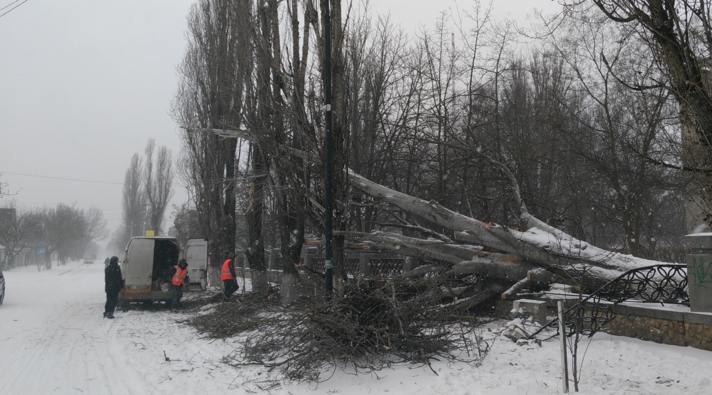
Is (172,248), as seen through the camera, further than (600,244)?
No

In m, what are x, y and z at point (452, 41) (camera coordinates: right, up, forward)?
(3.15, 5.08, 16.09)

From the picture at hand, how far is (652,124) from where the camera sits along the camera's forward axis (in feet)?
35.8

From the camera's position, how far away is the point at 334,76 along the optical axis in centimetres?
1002

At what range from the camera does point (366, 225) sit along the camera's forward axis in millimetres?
15250

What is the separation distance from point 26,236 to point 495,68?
47270 millimetres

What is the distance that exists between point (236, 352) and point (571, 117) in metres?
13.4

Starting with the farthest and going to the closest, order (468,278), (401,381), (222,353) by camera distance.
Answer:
(468,278) > (222,353) > (401,381)

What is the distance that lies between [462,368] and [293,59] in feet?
26.6

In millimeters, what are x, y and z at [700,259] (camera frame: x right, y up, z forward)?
(4382, -782, 6270)

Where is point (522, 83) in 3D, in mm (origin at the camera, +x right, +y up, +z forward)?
(7076, 4857, 20969)

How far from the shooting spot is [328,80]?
855 cm

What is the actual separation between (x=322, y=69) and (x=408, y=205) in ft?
10.8

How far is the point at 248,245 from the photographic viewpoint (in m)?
19.9

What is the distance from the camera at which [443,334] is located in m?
6.43

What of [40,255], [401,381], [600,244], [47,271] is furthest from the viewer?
[40,255]

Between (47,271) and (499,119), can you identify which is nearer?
(499,119)

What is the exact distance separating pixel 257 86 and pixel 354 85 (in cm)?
353

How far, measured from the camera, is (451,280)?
908 cm

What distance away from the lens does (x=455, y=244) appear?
32.3 ft

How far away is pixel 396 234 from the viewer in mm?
10445

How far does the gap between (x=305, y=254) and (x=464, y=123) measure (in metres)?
7.89

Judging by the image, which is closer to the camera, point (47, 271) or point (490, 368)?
point (490, 368)
